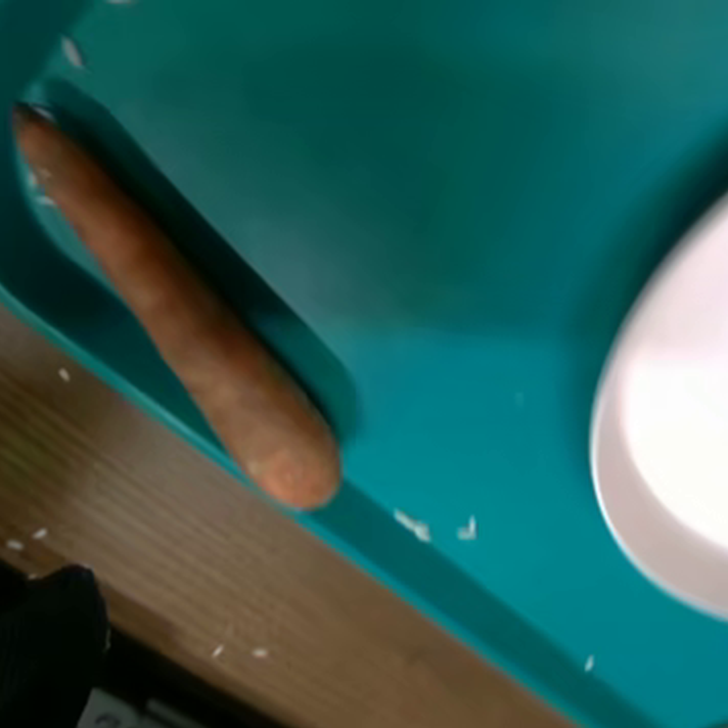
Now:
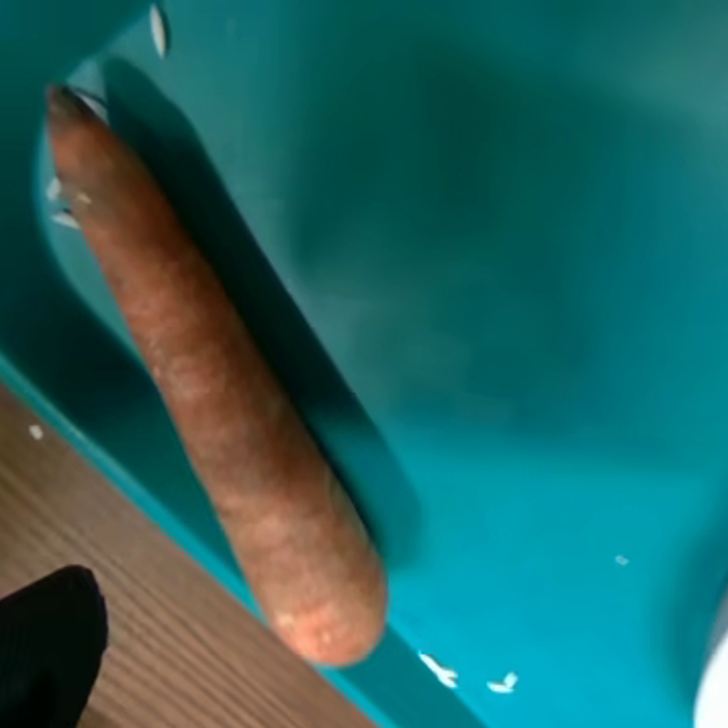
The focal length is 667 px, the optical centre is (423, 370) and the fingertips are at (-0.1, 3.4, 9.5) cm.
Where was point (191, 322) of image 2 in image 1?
[135, 248]
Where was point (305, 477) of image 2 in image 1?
[243, 353]
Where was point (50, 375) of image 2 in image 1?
[55, 311]
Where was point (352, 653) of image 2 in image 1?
[315, 493]
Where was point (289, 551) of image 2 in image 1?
[242, 410]
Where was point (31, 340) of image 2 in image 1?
[39, 290]
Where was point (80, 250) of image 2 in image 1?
[59, 220]
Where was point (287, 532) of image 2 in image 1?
[238, 396]
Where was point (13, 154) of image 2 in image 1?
out of view
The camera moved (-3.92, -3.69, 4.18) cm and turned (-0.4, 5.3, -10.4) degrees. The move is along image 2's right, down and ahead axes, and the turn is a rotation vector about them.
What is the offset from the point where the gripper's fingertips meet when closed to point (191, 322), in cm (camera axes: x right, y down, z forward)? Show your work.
Match in image 1: (135, 248)
Lens distortion: small
With the camera's turn undone = (135, 248) rotated by (0.4, -5.3, 10.4) degrees = (87, 180)
Disparity in y = 180 - 322 = -142 px
Pixels from centre = 180 - 370 = -190 px
Depth = (focal length × move down - pixels from centre × move ahead) / disparity = (667 × (-3.69) - (-190) × 4.18) / (-142) = (-2461.23 - (-794.2)) / (-142) = -1667.03 / (-142) = 11.7 cm
Right of the camera = (x - centre x) × depth / focal length = (191 - 423) × 11.7 / 667 = -4.1 cm
Down from the camera = (y - centre y) × depth / focal length = (322 - 370) × 11.7 / 667 = -0.8 cm
Offset = (right, down, depth) - fingertips = (-4.1, -0.8, 11.7) - (-0.1, 3.4, 9.5) = (-4.0, -4.2, 2.2) cm
Between the fingers? no
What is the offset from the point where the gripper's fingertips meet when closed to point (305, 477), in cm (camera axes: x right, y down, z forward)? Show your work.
Match in image 1: (243, 353)
Lens distortion: small
With the camera's turn undone = (243, 353) rotated by (0.4, -5.3, 10.4) degrees = (182, 309)
Disparity in y = 309 - 477 = -168 px
Pixels from centre = 309 - 370 = -61 px
Depth = (focal length × move down - pixels from centre × move ahead) / disparity = (667 × (-3.69) - (-61) × 4.18) / (-168) = (-2461.23 - (-254.98)) / (-168) = -2206.25 / (-168) = 13.1 cm
Right of the camera = (x - centre x) × depth / focal length = (305 - 423) × 13.1 / 667 = -2.3 cm
Down from the camera = (y - centre y) × depth / focal length = (477 - 370) × 13.1 / 667 = 2.1 cm
Offset = (right, down, depth) - fingertips = (-2.3, 2.1, 13.1) - (-0.1, 3.4, 9.5) = (-2.2, -1.3, 3.6) cm
Between the fingers? no
